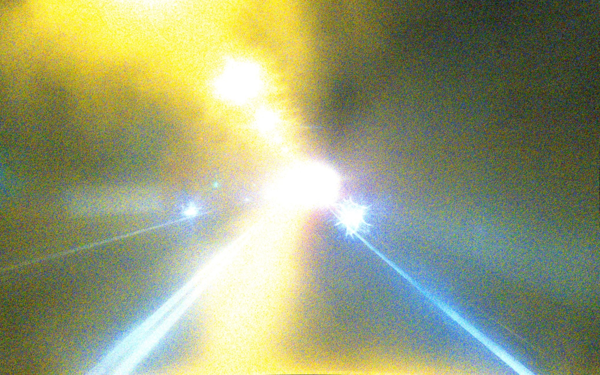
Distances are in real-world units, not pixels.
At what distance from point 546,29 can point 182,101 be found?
16448 mm

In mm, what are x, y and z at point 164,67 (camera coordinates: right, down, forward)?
(-4375, -3472, 15774)

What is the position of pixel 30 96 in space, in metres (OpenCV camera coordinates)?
(-9.14, -2.78, 16.78)

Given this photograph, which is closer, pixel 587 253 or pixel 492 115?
pixel 587 253

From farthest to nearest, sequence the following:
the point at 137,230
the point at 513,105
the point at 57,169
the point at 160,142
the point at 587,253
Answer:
the point at 160,142 → the point at 57,169 → the point at 137,230 → the point at 513,105 → the point at 587,253

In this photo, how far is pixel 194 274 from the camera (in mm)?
8097

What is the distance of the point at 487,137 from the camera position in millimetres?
9827

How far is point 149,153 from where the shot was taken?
2469cm

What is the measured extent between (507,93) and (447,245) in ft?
14.1

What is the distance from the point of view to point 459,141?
37.9ft

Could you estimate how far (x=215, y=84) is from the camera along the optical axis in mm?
18813

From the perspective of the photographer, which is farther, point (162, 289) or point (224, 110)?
point (224, 110)

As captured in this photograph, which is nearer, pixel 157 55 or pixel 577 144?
pixel 577 144

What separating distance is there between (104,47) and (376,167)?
15.0 m

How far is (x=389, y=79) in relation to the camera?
16.3 metres

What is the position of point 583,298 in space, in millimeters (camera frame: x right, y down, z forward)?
(3403, 1330, 6157)

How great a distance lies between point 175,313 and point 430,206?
9.29m

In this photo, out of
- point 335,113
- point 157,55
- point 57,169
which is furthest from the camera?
point 335,113

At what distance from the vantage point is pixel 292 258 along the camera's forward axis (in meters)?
10.6

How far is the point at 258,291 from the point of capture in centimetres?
733

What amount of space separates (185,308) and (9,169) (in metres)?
12.9

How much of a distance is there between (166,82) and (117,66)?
121 inches

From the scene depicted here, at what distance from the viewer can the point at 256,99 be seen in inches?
874
